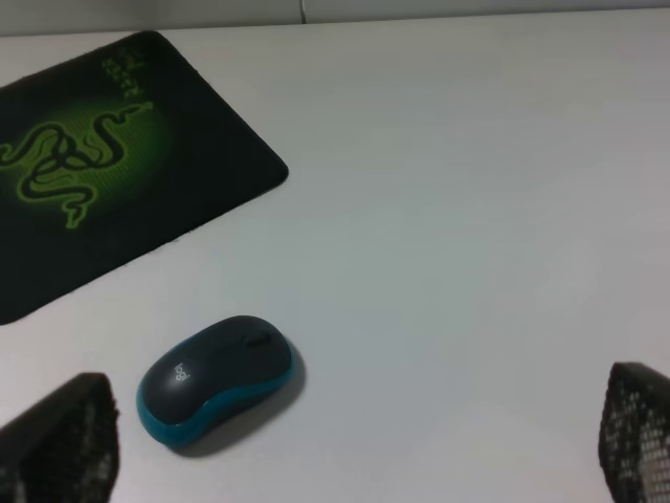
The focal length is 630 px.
[request] Would the mouse at pixel <236, 362> remain out ahead of the end effector after it moves 9.9 centimetres forward?
[reply] yes
[request] to reach the mouse at pixel <236, 362> do the jaws go right?
[reply] no
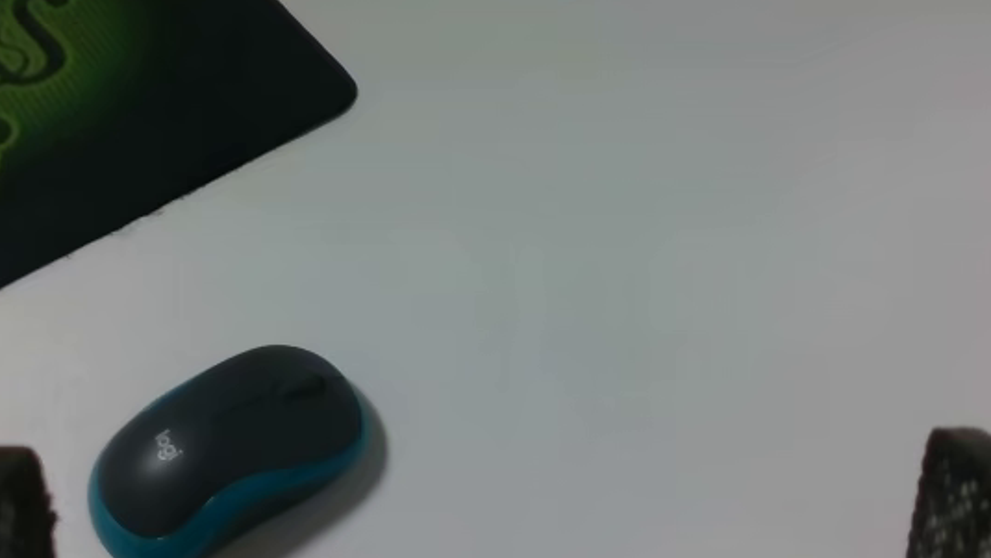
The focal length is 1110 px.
[request] Would the mouse at pixel <236, 445> remain out ahead of the end effector after it moves 46 centimetres forward?
[reply] no
[request] to reach the mouse at pixel <236, 445> do the jaws go right?
[reply] no
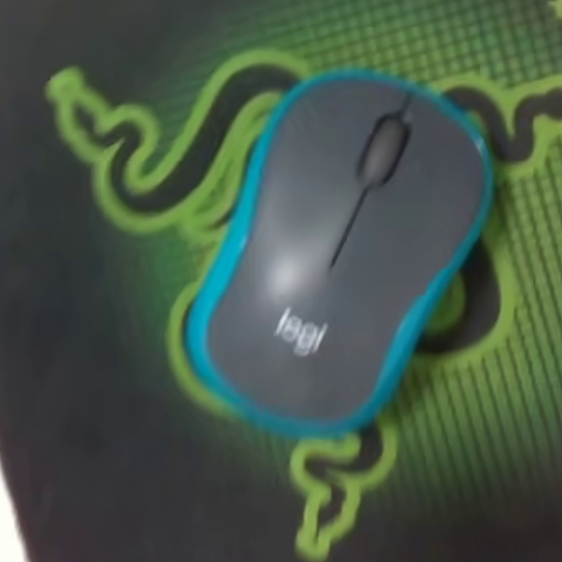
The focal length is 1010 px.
[request] Would the mouse at pixel <363, 210> remain out ahead of the end effector after it moves 20 centimetres forward?
[reply] no
[request] to reach the mouse at pixel <363, 210> do the jaws go right?
[reply] yes
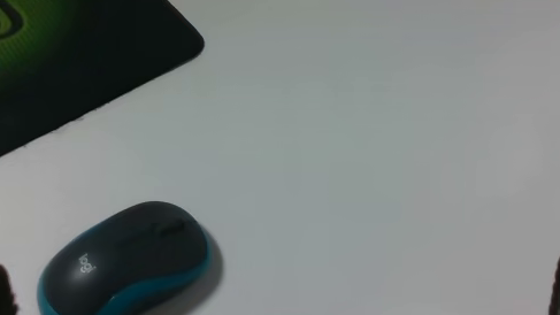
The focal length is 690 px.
[request] Would the mouse at pixel <129, 263> remain out ahead of the end effector after it moves 10 centimetres forward?
[reply] yes
[request] to reach the mouse at pixel <129, 263> do the jaws go right?
[reply] no
